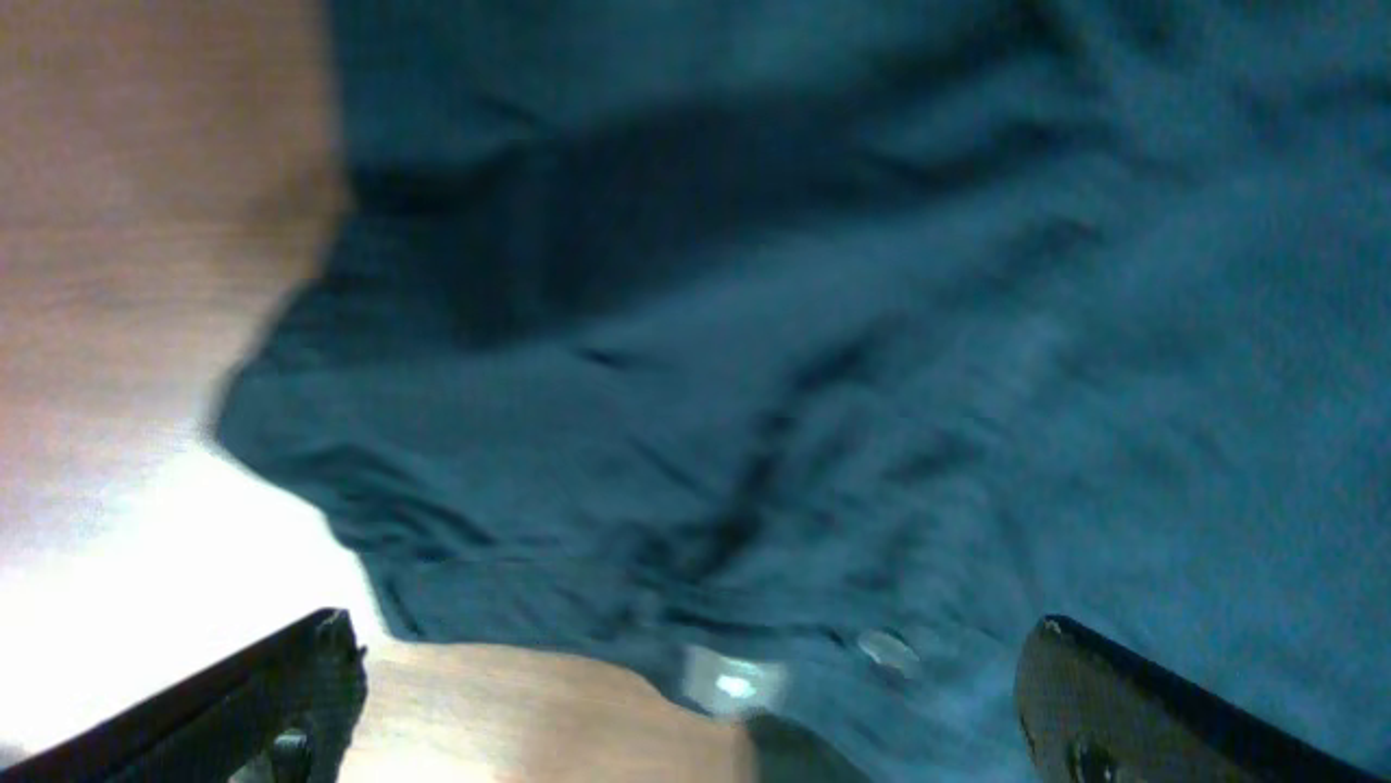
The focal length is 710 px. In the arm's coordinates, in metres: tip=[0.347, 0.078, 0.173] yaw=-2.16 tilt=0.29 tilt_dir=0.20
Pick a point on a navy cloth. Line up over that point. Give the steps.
Navy cloth: at (837, 327)
Spot straight below the gripper: (790, 378)
Error right in the picture: about 0.016 m
Error up in the picture: about 0.019 m
Picture right, in the arm's axes = (cos(yaw), sin(yaw)) = (cos(-2.16), sin(-2.16)) = (-0.556, -0.831)
Picture up, in the arm's axes = (-sin(yaw), cos(yaw)) = (0.831, -0.556)
Move = error right * picture right + error up * picture up = 0.016 * (-0.556, -0.831) + 0.019 * (0.831, -0.556) = (0.007, -0.024) m
Target = tip + move = (0.347, 0.078) + (0.007, -0.024) = (0.354, 0.054) m
Length of the move = sqrt(0.007^2 + (-0.024)^2) = 0.025 m
Lined up before moving (within 0.02 m)? 0.025 >= 0.02, so no
